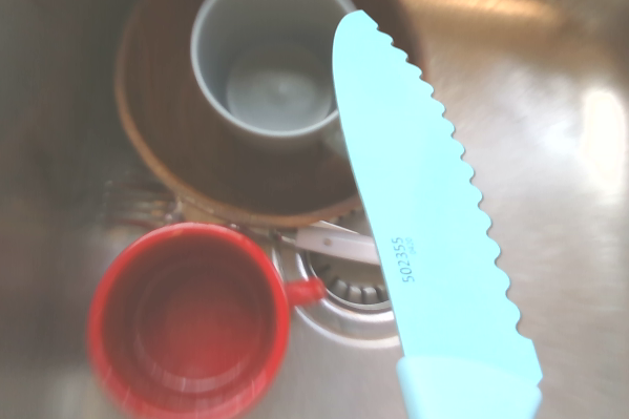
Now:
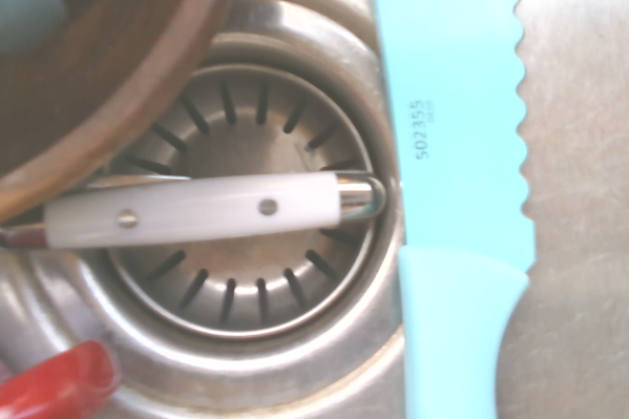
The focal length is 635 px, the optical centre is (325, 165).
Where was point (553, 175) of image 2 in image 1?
[502, 269]
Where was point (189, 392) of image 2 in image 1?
[329, 322]
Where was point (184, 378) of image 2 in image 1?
[328, 315]
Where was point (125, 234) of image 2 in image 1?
[324, 248]
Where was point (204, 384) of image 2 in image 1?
[336, 320]
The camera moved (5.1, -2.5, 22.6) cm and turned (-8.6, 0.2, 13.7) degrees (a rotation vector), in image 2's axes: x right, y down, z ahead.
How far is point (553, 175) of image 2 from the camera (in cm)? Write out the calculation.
Match in image 1: (502, 269)
Lens distortion: small
Corrected for the turn = (502, 269) rotated by (8.6, -0.2, -13.7) degrees = (506, 130)
Shift in x = 506 - 553 = -47 px
Pixels from centre = 506 - 325 = 181 px
Depth = (focal length * move right - pixels from centre * move ahead) / shift = (635 * 5.1 - 181 * 22.6) / (-47) = (3238.5 - 4090.6) / (-47) = -852.1 / (-47) = 18.1 cm
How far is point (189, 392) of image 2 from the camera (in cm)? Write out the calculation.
Match in image 1: (329, 322)
Lens distortion: small
Corrected for the turn = (329, 322) rotated by (8.6, -0.2, -13.7) degrees = (352, 220)
Shift in y = 220 - 392 = -172 px
Pixels from centre = 220 - 165 = 55 px
Depth = (focal length * move down - pixels from centre * move ahead) / shift = (635 * (-2.5) - 55 * 22.6) / (-172) = (-1587.5 - 1243) / (-172) = -2830.5 / (-172) = 16.5 cm
